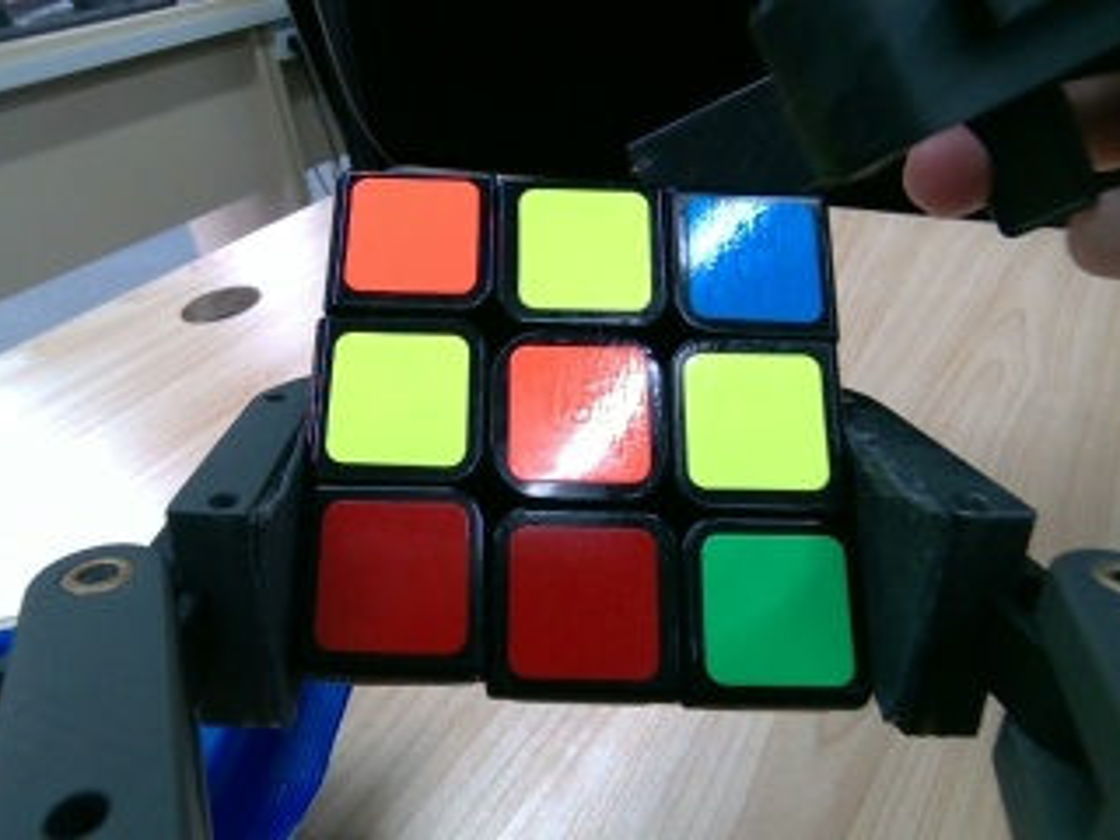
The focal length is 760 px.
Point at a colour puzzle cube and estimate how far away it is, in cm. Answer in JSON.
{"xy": [579, 523], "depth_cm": 8.0}
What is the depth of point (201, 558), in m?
0.071
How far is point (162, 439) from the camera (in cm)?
34.4
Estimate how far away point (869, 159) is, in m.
0.091
